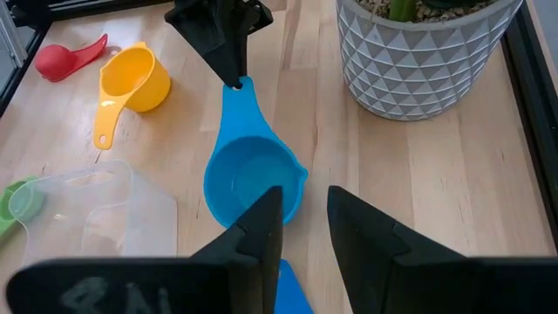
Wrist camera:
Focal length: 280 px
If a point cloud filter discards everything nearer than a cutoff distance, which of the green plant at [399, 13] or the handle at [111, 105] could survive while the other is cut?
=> The handle.
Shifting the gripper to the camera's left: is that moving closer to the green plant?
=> No.
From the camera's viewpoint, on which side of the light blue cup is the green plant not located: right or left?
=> Left.
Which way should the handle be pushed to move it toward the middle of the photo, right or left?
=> Right.
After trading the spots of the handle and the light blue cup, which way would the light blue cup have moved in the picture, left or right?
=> Left.
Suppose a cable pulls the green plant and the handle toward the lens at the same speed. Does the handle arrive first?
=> No.
